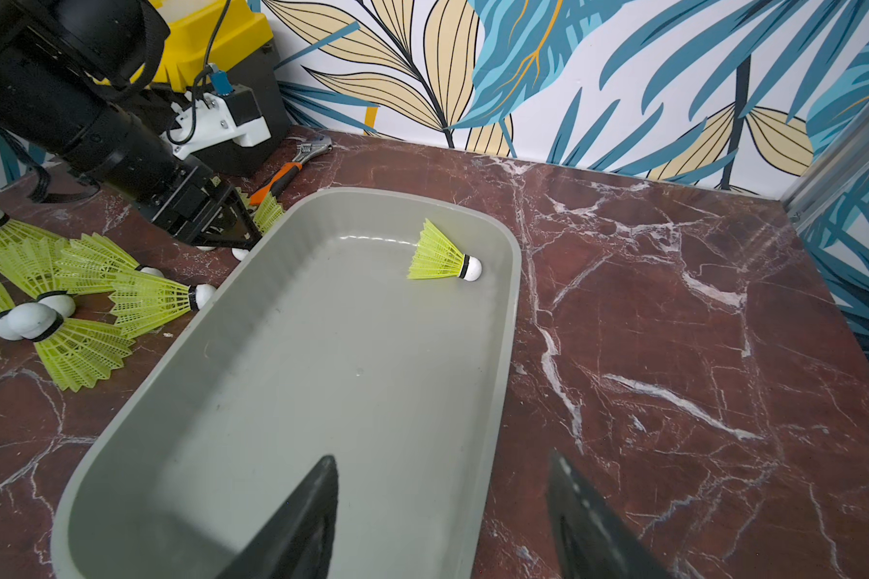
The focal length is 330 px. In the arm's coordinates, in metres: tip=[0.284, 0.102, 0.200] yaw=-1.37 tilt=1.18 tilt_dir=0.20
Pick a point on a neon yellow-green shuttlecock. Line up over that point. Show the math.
Neon yellow-green shuttlecock: pixel (151, 300)
Spot straight below the gripper: (440, 540)
Gap right in the image ≈ -0.286 m
Gap up in the image ≈ 0.173 m
Image right, in the arm's axes = (cos(yaw), sin(yaw)) = (cos(-1.37), sin(-1.37)) = (0.199, -0.980)
Image up, in the arm's axes = (-sin(yaw), cos(yaw)) = (0.980, 0.199)
Move = gap right × image right + gap up × image up = -0.286 × (0.199, -0.980) + 0.173 × (0.980, 0.199) = (0.113, 0.315) m
New position = tip + move = (0.284, 0.102) + (0.113, 0.315) = (0.397, 0.417) m
Length of the move = √(0.113² + 0.315²) = 0.335 m
Lined up already (within 0.02 m)? 0.335 ≥ 0.02, so no
